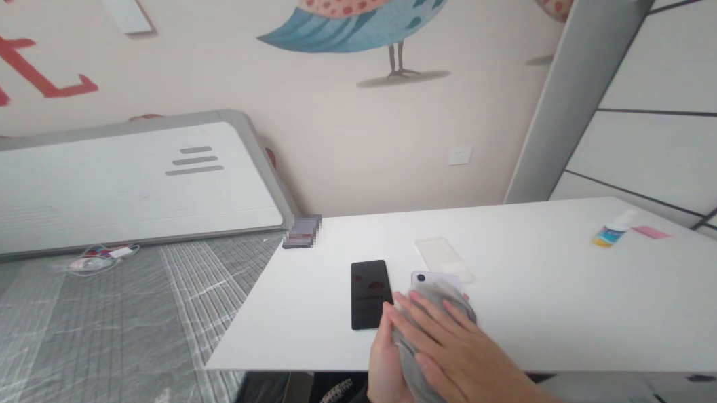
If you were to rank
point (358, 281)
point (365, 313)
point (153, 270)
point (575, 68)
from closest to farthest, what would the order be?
1. point (365, 313)
2. point (358, 281)
3. point (575, 68)
4. point (153, 270)

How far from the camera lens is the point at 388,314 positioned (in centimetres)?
24.8

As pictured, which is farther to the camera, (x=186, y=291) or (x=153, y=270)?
(x=153, y=270)

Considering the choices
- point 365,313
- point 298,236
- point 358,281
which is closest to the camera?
point 365,313

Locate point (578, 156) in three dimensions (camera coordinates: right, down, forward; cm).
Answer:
(74.5, -20.0, 71.8)

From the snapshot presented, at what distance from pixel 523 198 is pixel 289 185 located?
104.6 cm

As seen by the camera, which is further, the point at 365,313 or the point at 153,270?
the point at 153,270

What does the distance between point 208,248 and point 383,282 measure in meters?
0.83

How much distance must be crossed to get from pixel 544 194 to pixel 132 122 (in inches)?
61.27

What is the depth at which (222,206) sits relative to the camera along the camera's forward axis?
33.59 inches

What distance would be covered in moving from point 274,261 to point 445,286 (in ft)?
1.26

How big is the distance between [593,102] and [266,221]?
1.21m

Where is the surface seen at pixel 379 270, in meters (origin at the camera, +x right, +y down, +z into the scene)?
(0.042, 0.186, 0.421)

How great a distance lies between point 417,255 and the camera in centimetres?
45.2

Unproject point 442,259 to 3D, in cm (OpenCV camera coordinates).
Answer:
(17.5, 16.0, 43.6)

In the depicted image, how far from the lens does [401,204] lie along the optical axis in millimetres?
1023

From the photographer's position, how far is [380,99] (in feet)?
2.88

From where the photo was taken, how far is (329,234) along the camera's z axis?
0.57 metres

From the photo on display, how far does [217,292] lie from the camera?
2.145 ft

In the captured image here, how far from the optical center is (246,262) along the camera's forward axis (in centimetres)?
76.6

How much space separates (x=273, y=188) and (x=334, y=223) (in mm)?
337

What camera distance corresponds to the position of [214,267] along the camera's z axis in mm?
772
